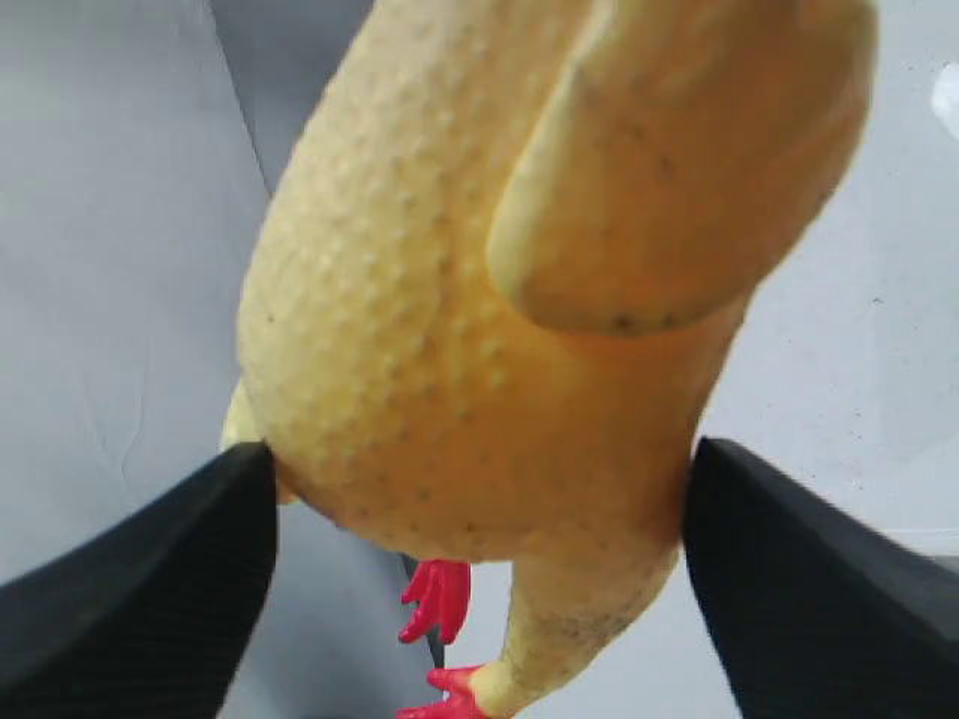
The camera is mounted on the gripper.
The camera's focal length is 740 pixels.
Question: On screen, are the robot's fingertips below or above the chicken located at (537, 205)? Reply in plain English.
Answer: In the picture, the robot's fingertips are below the chicken located at (537, 205).

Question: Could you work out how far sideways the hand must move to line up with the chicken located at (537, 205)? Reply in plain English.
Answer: I'd say 0.2 in to the right.

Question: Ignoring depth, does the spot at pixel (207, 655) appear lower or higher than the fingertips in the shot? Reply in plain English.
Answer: The spot at pixel (207, 655) is lower in the shot.

